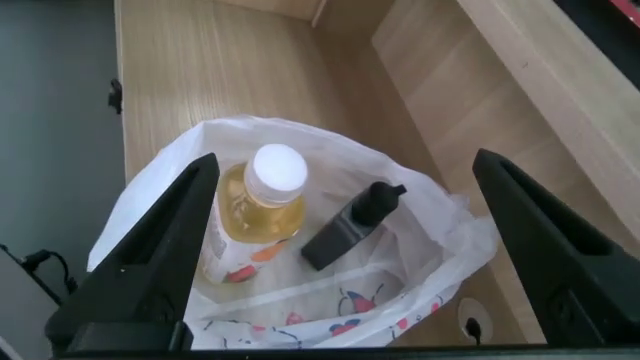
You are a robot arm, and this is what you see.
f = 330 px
Could you estimate how far the spot at pixel x=73, y=122 is from the camera?
A) 0.613 meters
B) 1.736 meters
C) 1.032 meters
C)
Measure the straight-line distance from the spot at pixel x=442, y=253 to the spot at pixel x=440, y=250. I need it in meters.
0.011 meters
Where along the depth axis is the spot at pixel x=440, y=250, counting from the camera?
A) 0.187 meters
B) 0.395 meters
B)
Does the spot at pixel x=580, y=100 fall at a range of less than 0.6 meters from the camera?
A) No
B) Yes
B)
the depth at the spot at pixel x=32, y=105?
A) 1.008 meters
B) 0.505 meters
C) 2.013 meters
A)
